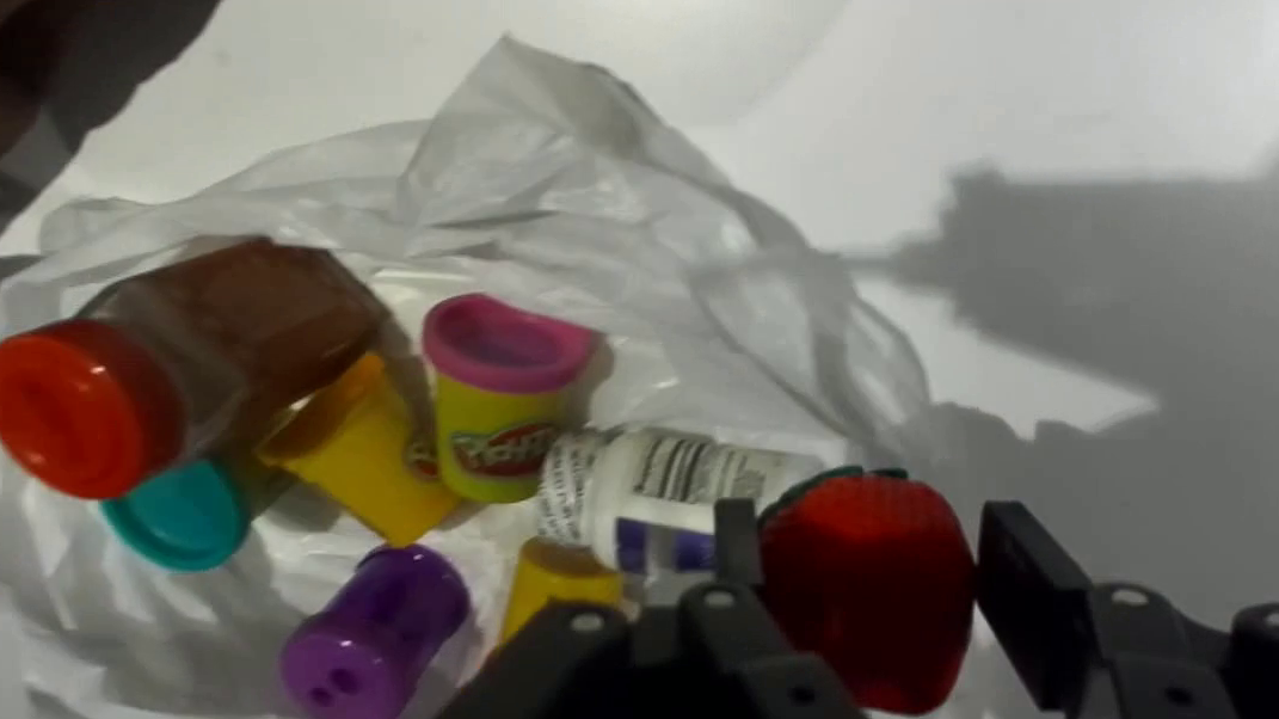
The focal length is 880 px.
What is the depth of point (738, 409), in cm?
26.1
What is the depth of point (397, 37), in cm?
26.7
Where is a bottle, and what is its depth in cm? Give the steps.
Location: (128, 386)
Edge pixels: (145, 272), (220, 446)
Size in pixels = √((220 - 145)² + (446 - 272)²) = 189 px
True size ≈ 4.9 cm
Distance = focal length × true size / size in pixels = 880 × 4.9 / 189 = 22.8 cm
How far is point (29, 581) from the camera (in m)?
0.296
